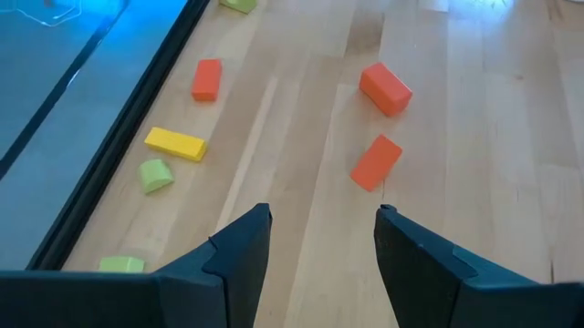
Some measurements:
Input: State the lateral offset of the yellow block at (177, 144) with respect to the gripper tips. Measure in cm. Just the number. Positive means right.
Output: -15.1
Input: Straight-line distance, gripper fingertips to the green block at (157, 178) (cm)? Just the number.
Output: 27.7
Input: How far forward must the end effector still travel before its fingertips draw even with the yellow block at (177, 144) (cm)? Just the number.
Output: 24.4
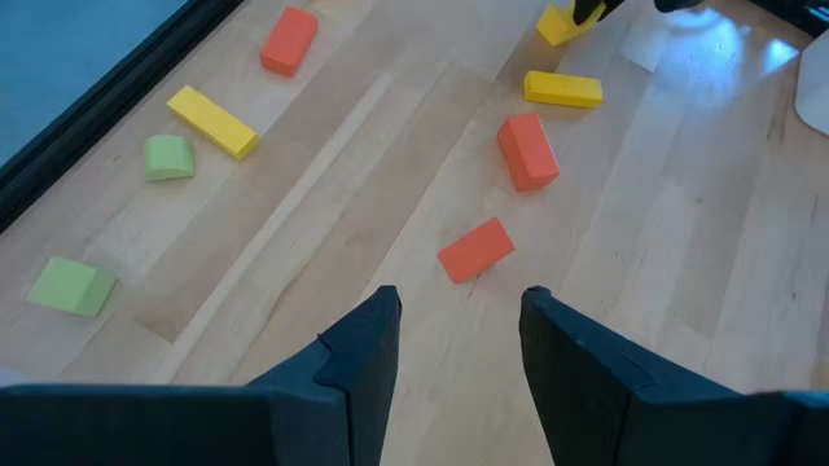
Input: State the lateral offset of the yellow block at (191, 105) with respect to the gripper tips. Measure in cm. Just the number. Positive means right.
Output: -19.4
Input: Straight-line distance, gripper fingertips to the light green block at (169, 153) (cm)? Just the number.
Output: 30.1
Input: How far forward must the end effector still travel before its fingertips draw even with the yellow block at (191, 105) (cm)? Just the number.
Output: 25.4
